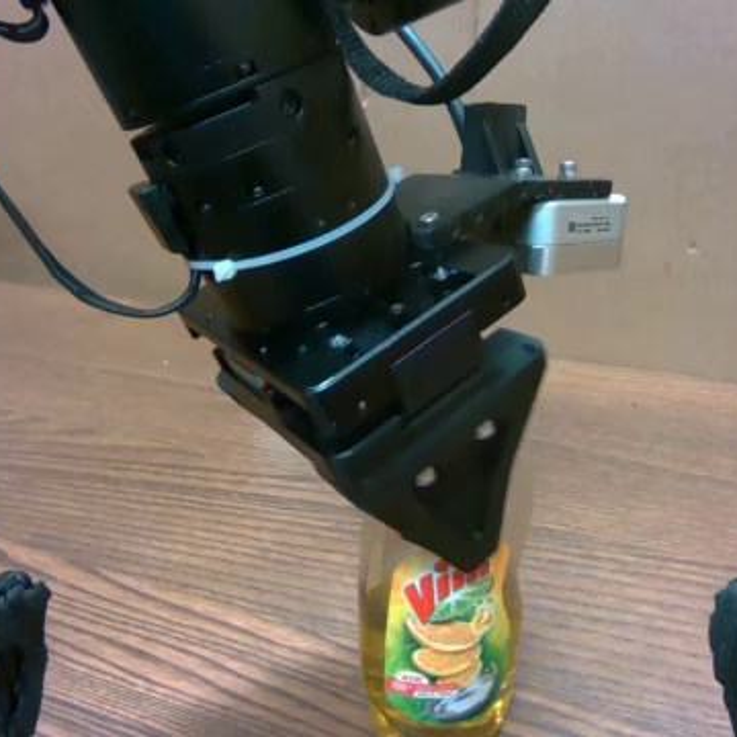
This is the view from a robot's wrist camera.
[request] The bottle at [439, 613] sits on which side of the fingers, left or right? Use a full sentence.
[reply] The side of the gripper that the bottle at [439, 613] is on is the right.
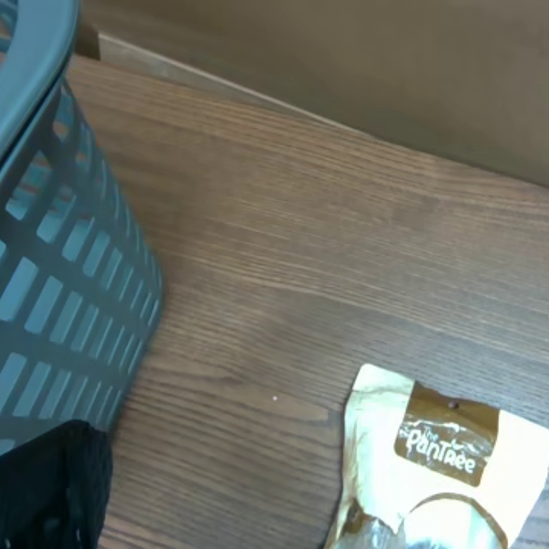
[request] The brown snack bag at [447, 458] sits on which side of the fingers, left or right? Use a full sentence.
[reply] The side of the gripper that the brown snack bag at [447, 458] is on is the right.
